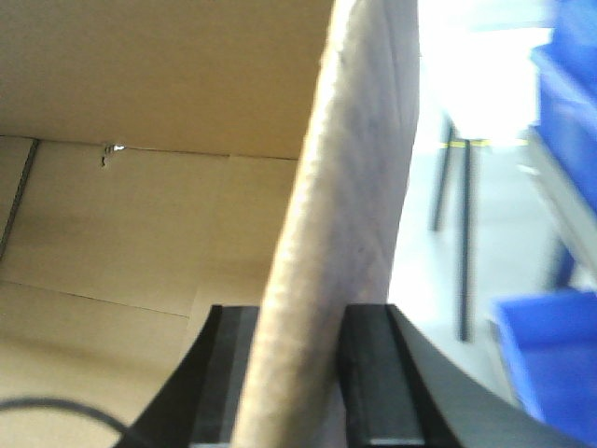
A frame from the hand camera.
What's the distance to point <54, 145> from the camera position? Roughly is fine.
about 0.43 metres
What distance separates point <250, 206> from the camera? Roughly is fine.
about 0.35 metres
From the camera, how far is point <351, 167>? Roughly is fine.
about 0.09 metres
So how far away from us is point <322, 382> in this picture? Roughly is fine.
about 0.09 metres
Need depth of point <53, 142> from the camera. Roughly is fine.
about 0.42 metres
how far away is point <309, 400> from the camera in this shot
Roughly is fine.
about 0.08 metres
Can you estimate how far point <53, 142> is from point <250, 206>? Roughly is fine.
about 0.20 metres
